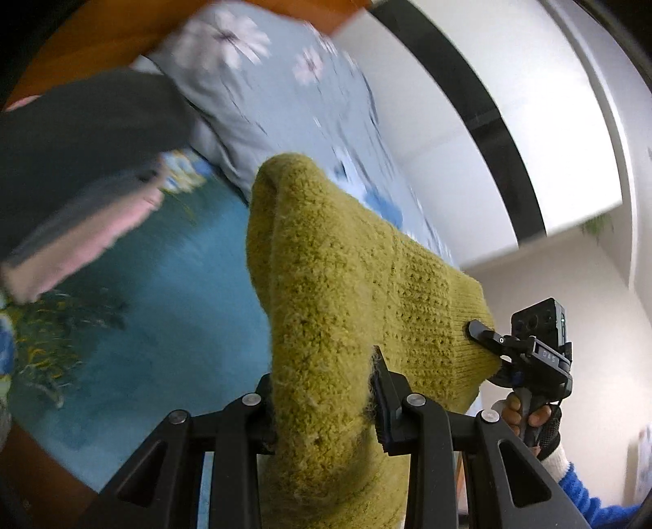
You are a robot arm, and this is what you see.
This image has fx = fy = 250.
Prompt: From the camera's point of view, which is nearer: the point at (247, 150) or the point at (453, 249)? Answer in a sentence.
Response: The nearer one is the point at (247, 150).

Prompt: Camera-to-point at (290, 324) range in inches? Tell me briefly.
Response: About 3.3 in from the camera.

Prompt: Estimate the true distance between the point at (453, 249) and the point at (290, 324). Answer in inches. Tell me briefly.
Response: Best guess: 82.0 in.

Prompt: Depth to the point at (505, 217), please. Answer in inches. Tell me briefly.
Response: 59.7 in.

Prompt: Which is farther away in this picture, the point at (300, 440) or the point at (535, 195)? Answer in a sentence.
Response: My answer is the point at (535, 195).

Prompt: Along the viewing direction, how far away is the point at (415, 93) in inches? Tell me briefly.
Response: About 44.4 in.

